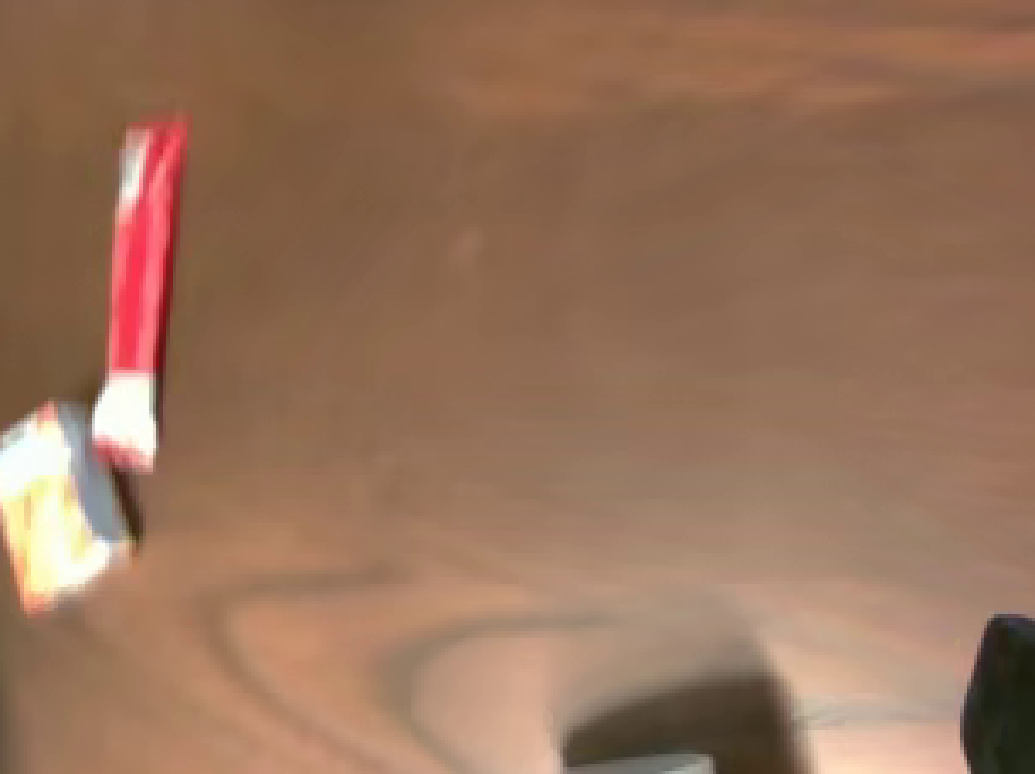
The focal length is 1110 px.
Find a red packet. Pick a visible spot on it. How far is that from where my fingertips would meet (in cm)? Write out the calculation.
Where the fingertips would meet: at (397, 725), depth ~ 9.5 cm
Red packet: at (127, 429), depth ~ 50.6 cm
Ahead = object depth - fingertip depth = 50.6 - 9.5 = 41.1 cm
Right of the fingertips ~ -12.5 cm
Down from the fingertips ~ 1.5 cm
Straight-line distance = sqrt(ahead**2 + right**2 + down**2) = sqrt(41.1**2 + (-12.5)**2 + 1.5**2) = 43.0 cm
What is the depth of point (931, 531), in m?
0.33
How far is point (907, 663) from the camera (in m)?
0.33
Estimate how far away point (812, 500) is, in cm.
34.6
